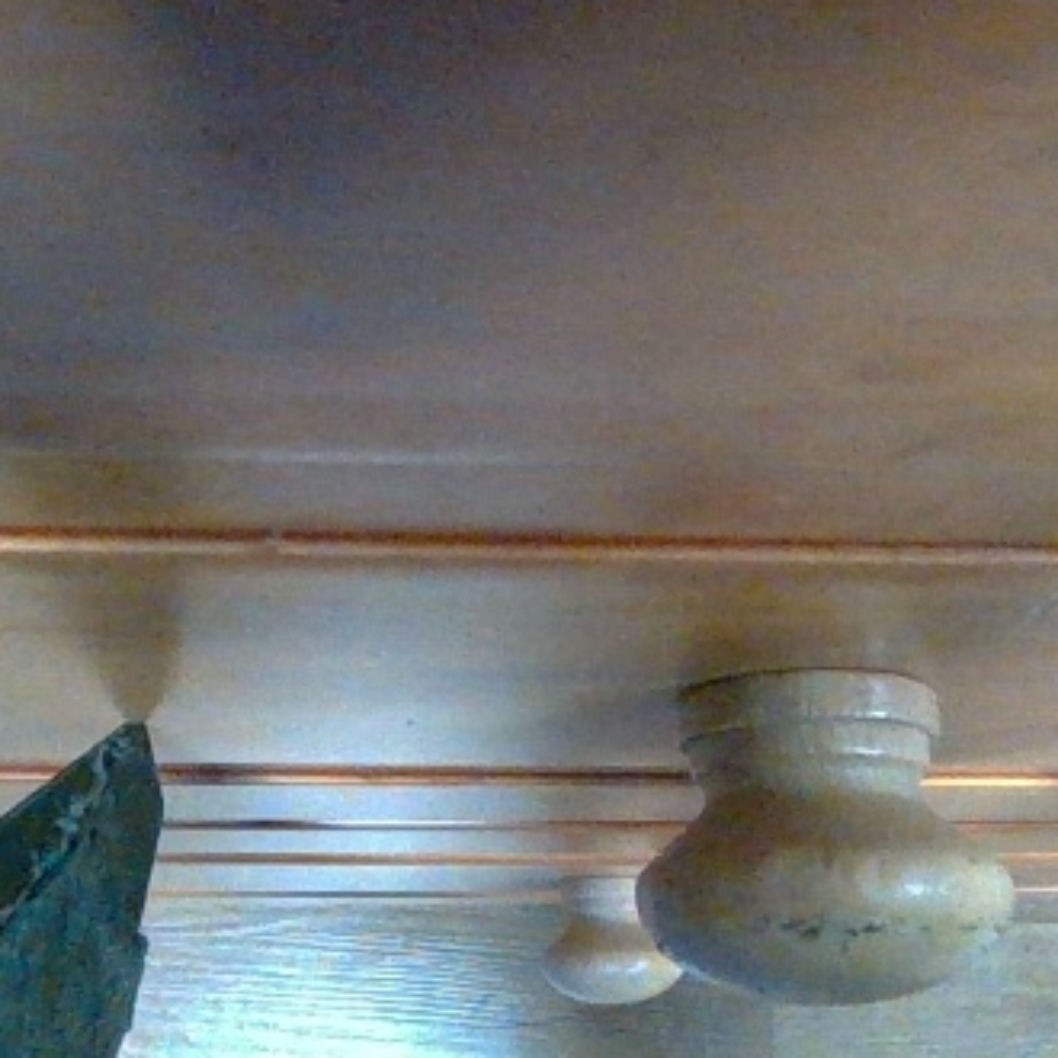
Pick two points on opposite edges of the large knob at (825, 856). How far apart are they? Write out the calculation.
Actual size ≈ 2.2 cm
Opposite edges: (825, 671), (825, 1001)
Apparent size = 1001 - 671 = 330 px
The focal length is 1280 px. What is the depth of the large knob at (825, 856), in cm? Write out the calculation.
Distance = focal length * actual size / apparent size = 1280 * 2.2 / 330 = 8.5 cm
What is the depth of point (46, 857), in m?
0.082
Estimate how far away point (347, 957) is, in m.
0.387
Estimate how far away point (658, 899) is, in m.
0.088
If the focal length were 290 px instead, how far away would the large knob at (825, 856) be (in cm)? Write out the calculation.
Distance = focal length * actual size / apparent size = 290 * 2.2 / 330 = 1.9 cm
